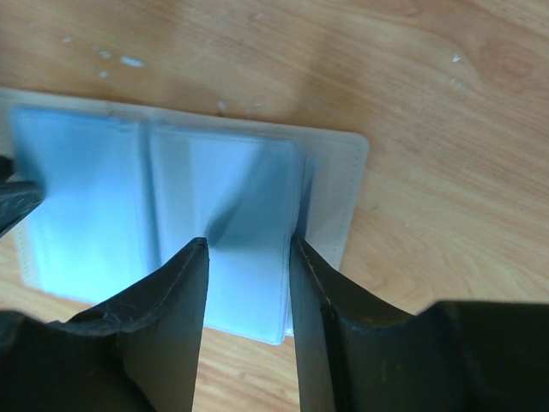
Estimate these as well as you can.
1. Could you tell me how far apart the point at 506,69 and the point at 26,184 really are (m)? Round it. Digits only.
0.19
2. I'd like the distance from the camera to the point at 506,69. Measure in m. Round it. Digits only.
0.13
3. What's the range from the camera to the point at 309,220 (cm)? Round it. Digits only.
16
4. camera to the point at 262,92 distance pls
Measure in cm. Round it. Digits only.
14
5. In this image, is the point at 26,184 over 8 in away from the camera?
No
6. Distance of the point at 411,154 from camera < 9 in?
Yes
